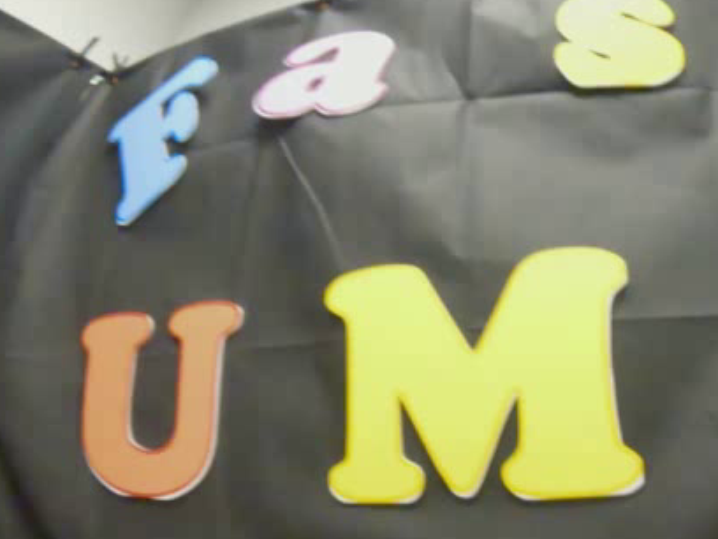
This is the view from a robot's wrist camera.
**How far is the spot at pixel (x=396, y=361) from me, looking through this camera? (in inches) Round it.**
It's 27 inches away.

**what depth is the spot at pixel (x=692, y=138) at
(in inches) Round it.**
Somewhere near 26 inches.

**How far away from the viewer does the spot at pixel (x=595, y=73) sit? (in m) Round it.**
0.76 meters.

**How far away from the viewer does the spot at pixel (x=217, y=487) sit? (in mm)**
It's roughly 727 millimeters from the lens.

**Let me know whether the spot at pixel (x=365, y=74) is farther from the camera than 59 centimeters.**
Yep.

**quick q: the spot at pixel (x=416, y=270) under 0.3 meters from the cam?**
Nope.

